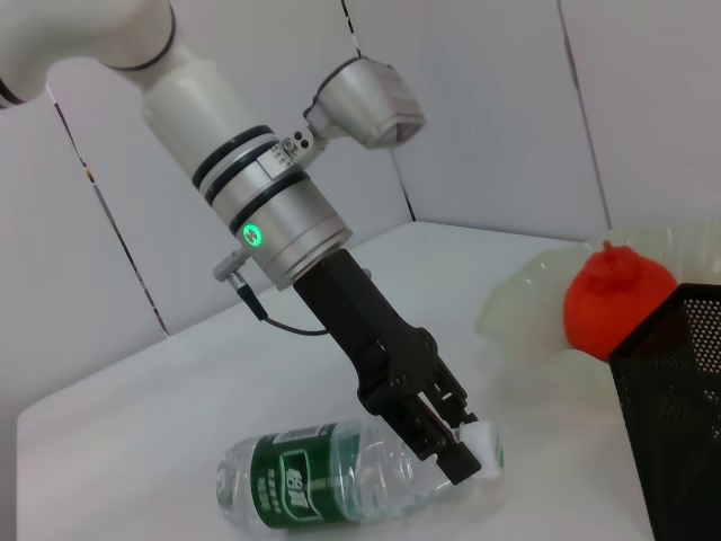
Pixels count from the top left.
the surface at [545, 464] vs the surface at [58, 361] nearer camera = surface at [545, 464]
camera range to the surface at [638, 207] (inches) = 25.7
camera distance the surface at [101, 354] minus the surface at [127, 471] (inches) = 11.9
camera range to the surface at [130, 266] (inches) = 35.3
